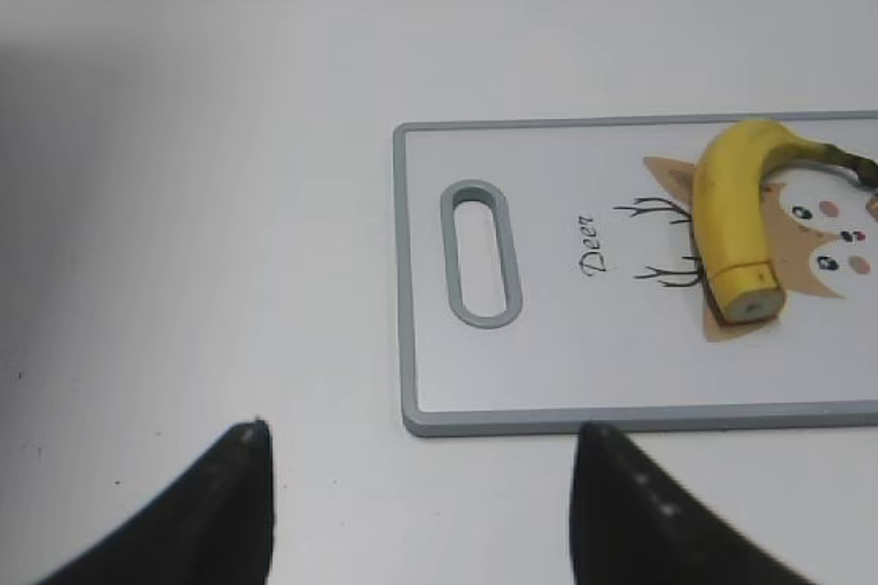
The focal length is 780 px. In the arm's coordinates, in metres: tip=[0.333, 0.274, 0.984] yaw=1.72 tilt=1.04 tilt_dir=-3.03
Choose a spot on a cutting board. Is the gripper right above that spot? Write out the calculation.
Cutting board: at (587, 322)
Where the gripper would land: below the image
Gap right in the image ≈ 0.108 m
Gap up in the image ≈ 0.194 m
Image right, in the arm's axes = (cos(yaw), sin(yaw)) = (cos(1.72), sin(1.72)) = (-0.149, 0.989)
Image up, in the arm's axes = (-sin(yaw), cos(yaw)) = (-0.989, -0.149)
Move = gap right × image right + gap up × image up = 0.108 × (-0.149, 0.989) + 0.194 × (-0.989, -0.149) = (-0.208, 0.078) m
New position = tip + move = (0.333, 0.274) + (-0.208, 0.078) = (0.125, 0.352) m
Length of the move = √((-0.208)² + 0.078²) = 0.222 m
Lined up (within 0.02 m)? 0.222 ≥ 0.02, so no
